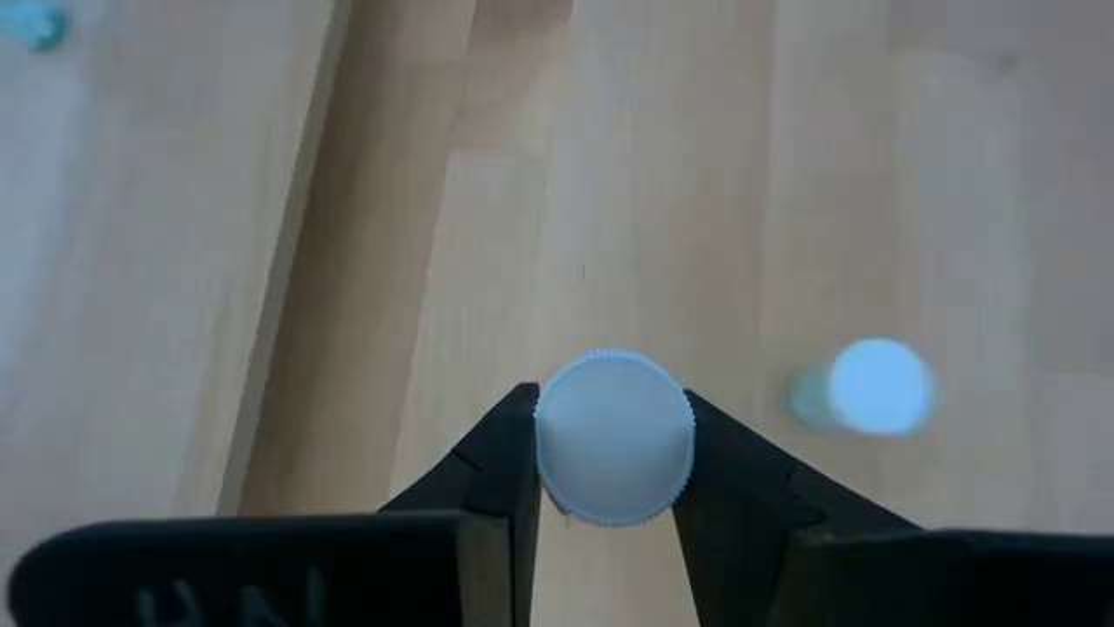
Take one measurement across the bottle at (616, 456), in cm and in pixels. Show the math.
True size ~ 2.7 cm
Edges: (609, 348), (622, 527)
Apparent size = sqrt((622 - 609)**2 + (527 - 348)**2) = 179 px
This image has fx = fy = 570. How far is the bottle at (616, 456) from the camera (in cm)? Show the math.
Depth = focal length * true size / apparent size = 570 * 2.7 / 179 = 8.6 cm
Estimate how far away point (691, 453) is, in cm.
8.3
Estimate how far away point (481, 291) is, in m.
0.242
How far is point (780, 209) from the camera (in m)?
0.230
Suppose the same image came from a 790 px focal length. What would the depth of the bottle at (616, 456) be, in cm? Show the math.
Depth = focal length * true size / apparent size = 790 * 2.7 / 179 = 11.9 cm
